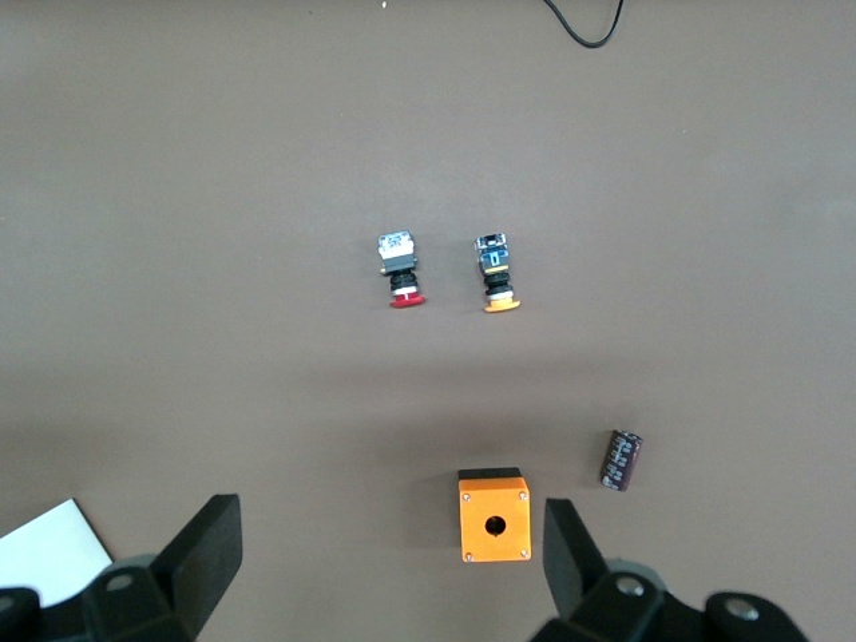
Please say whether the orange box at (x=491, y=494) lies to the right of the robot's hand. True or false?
true
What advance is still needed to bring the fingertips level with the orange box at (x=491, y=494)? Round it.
36 cm
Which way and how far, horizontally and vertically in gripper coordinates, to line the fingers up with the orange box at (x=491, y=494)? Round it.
right: 8 cm; down: 16 cm
